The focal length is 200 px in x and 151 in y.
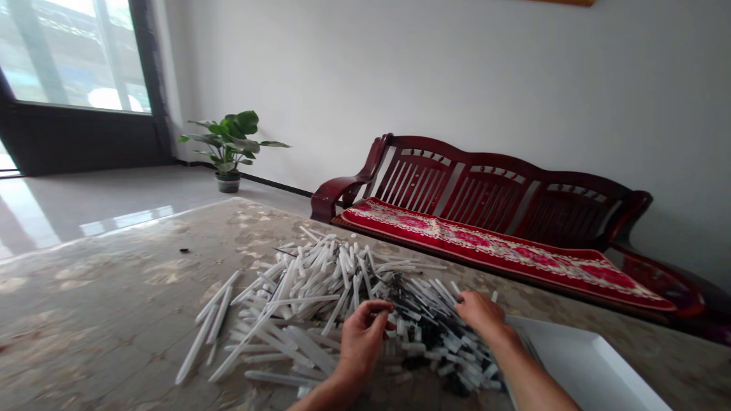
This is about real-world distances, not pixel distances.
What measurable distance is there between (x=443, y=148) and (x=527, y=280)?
106.2 centimetres

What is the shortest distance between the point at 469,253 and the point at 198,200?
7.239ft

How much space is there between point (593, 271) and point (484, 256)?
747mm

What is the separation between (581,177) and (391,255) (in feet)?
4.75

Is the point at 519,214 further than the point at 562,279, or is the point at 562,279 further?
the point at 519,214

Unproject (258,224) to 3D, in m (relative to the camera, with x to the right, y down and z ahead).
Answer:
(-0.327, 0.074, 0.690)

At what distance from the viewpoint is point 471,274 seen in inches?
23.35

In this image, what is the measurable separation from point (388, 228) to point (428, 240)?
0.680ft

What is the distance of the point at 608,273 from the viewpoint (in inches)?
38.15

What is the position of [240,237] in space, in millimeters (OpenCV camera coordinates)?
(-336, 114, 618)

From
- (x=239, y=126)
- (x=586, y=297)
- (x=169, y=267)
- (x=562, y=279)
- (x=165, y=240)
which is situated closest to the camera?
(x=169, y=267)

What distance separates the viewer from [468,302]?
0.40 meters

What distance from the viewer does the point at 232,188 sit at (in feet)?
6.07

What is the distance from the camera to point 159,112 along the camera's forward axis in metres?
1.92

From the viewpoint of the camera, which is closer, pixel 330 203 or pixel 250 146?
pixel 330 203

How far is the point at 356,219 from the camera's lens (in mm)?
1030

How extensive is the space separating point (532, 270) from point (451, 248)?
15.74 inches

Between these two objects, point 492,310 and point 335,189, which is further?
point 335,189

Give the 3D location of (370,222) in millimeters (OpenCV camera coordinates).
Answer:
(31, 112, 1016)

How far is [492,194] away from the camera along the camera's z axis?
1.24 m

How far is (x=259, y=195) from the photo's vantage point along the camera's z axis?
1.89 metres

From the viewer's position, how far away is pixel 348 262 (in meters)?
0.51

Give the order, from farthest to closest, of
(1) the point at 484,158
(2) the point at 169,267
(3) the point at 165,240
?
1. (1) the point at 484,158
2. (3) the point at 165,240
3. (2) the point at 169,267
